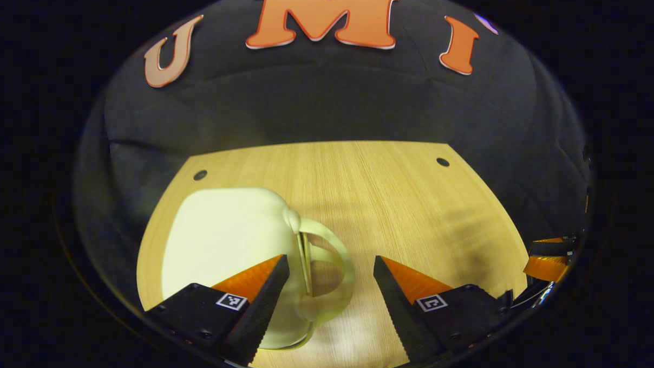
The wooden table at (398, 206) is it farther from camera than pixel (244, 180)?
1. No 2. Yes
1
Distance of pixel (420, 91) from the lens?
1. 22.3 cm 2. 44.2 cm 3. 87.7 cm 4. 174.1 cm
2
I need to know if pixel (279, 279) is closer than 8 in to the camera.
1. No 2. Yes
2
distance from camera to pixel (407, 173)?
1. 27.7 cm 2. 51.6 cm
2
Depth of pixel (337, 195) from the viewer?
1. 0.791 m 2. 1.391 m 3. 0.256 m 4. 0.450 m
4
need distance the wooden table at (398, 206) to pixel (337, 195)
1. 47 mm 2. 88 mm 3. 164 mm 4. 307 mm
3
